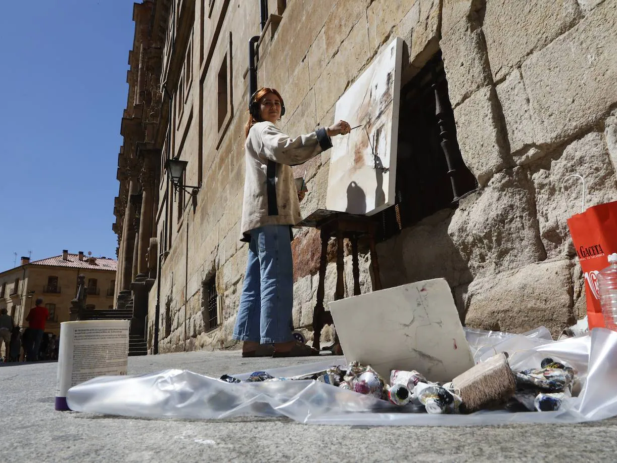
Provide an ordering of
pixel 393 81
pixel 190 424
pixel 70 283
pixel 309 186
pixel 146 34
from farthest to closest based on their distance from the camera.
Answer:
pixel 70 283 → pixel 146 34 → pixel 309 186 → pixel 393 81 → pixel 190 424

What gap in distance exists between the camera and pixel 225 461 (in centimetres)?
76

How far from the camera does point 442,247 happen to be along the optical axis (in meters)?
2.73

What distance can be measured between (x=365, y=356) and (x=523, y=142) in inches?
51.9

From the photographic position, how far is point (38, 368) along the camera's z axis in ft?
12.8

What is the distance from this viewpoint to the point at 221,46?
900 cm

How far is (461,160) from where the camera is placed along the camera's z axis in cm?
281

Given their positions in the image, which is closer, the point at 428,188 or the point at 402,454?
the point at 402,454

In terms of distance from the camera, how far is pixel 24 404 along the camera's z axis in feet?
5.11

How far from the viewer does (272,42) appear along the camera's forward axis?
19.4 ft

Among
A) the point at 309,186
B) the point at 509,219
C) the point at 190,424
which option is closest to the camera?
the point at 190,424

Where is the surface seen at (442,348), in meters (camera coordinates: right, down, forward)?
(0.39, 0.34, 1.39)

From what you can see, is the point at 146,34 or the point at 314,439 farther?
the point at 146,34

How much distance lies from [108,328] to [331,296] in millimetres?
2514

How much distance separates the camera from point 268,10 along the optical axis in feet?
20.8

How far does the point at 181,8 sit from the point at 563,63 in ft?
49.9

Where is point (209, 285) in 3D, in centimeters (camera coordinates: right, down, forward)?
(-180, 99, 878)

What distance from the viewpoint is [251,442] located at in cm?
88

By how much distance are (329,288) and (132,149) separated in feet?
89.7

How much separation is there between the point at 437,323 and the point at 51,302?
56416mm

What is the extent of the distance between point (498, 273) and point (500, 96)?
867 millimetres

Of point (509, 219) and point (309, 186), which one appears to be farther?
point (309, 186)

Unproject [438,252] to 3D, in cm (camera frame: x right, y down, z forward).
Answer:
(76, 13, 277)
